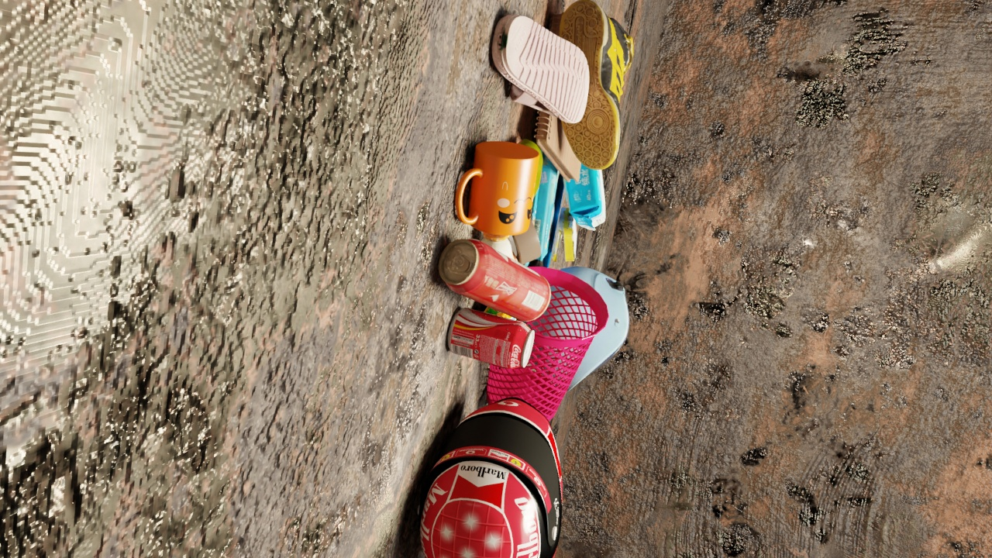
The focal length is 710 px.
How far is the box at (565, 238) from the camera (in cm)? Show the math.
Edges: (565, 207), (556, 261)
Physical size ≈ 9.9 cm
Apparent size = sqrt((565 - 556)^2 + (261 - 207)^2) = 55 px
Distance from the camera = focal length * physical size / apparent size = 710 * 9.9 / 55 = 127.8 cm
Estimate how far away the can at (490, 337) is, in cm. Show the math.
Edges: (448, 328), (532, 349)
Physical size ≈ 11.5 cm
Apparent size = sqrt((532 - 448)^2 + (349 - 328)^2) = 87 px
Distance from the camera = focal length * physical size / apparent size = 710 * 11.5 / 87 = 93.9 cm
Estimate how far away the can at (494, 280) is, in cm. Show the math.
Edges: (441, 253), (548, 306)
Physical size ≈ 14.7 cm
Apparent size = sqrt((548 - 441)^2 + (306 - 253)^2) = 119 px
Distance from the camera = focal length * physical size / apparent size = 710 * 14.7 / 119 = 87.7 cm
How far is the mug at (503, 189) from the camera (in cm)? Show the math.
Edges: (496, 141), (496, 239)
Physical size ≈ 11.8 cm
Apparent size = 239 - 141 = 98 px
Distance from the camera = focal length * physical size / apparent size = 710 * 11.8 / 98 = 85.5 cm
